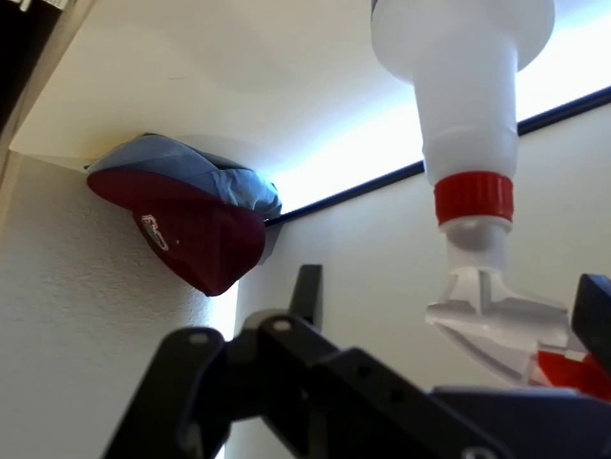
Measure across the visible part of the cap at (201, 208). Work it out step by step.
True size ≈ 25.3 cm
Opposite edges: (133, 140), (256, 263)
Size in pixels = sqrt((256 - 133)^2 + (263 - 140)^2) = 174 px
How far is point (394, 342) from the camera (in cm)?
56.4
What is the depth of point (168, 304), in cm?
78.2
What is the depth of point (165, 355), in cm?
10.1
